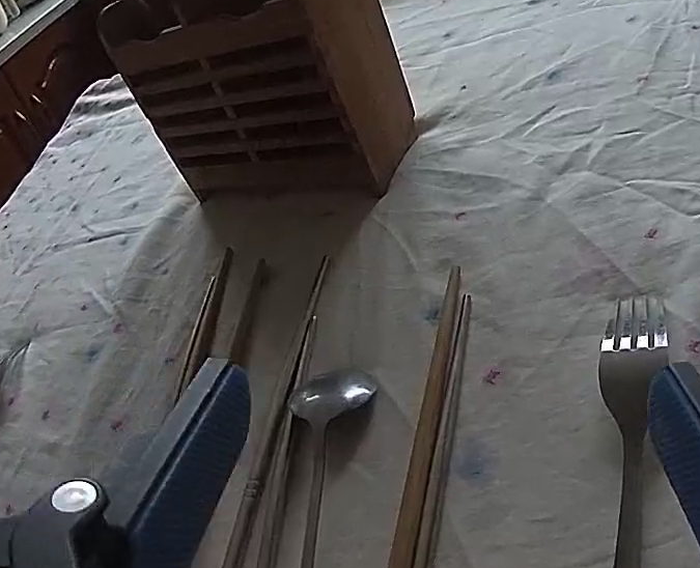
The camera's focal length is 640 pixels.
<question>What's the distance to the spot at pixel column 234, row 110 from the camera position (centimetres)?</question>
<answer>33.8 centimetres.</answer>
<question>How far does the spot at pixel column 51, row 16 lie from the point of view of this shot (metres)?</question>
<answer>About 1.343 metres from the camera.</answer>
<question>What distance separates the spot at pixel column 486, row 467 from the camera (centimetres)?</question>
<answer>Depth: 20.5 centimetres.</answer>
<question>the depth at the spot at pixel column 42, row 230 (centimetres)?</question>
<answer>48.3 centimetres.</answer>
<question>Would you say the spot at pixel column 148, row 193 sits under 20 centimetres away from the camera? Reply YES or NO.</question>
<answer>NO</answer>
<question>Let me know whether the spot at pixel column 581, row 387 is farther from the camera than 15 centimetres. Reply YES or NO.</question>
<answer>YES</answer>
